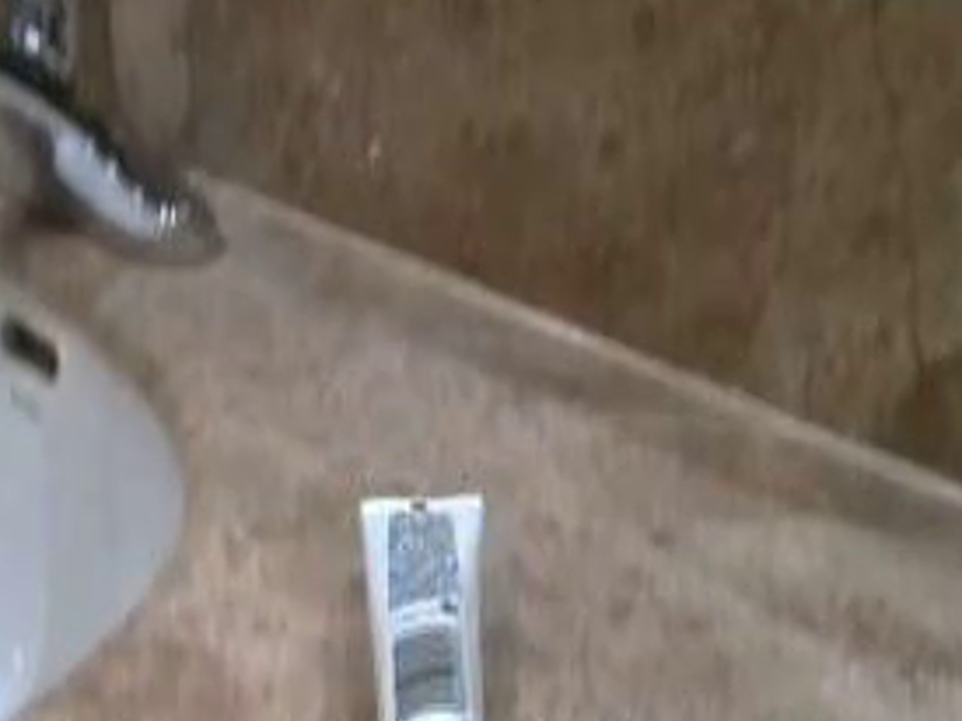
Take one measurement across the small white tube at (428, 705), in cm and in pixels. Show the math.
Physical span ≈ 2.0 cm
Edge pixels: (384, 707), (482, 704)
Span in the image = √((482 - 384)² + (707 - 704)²) = 98 px
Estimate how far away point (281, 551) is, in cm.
34.3
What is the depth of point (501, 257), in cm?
48.4
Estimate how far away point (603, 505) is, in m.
0.37
